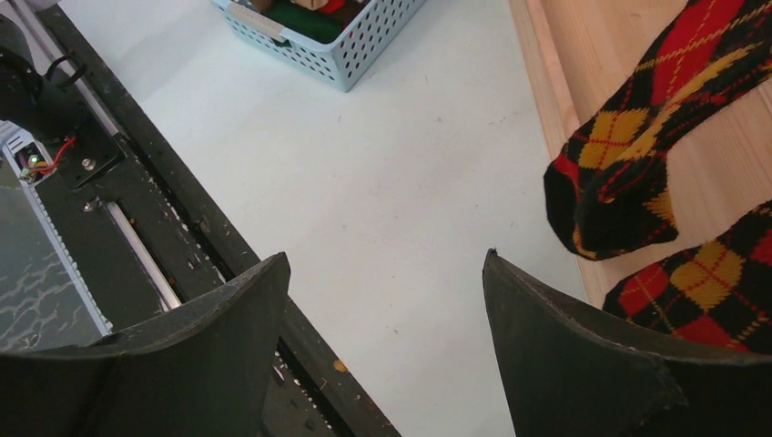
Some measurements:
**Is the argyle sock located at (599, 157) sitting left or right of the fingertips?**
right

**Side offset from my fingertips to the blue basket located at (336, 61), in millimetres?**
54 mm left

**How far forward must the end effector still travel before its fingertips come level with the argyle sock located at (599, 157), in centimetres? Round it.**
~7 cm

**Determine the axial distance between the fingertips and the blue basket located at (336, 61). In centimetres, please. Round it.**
~31 cm

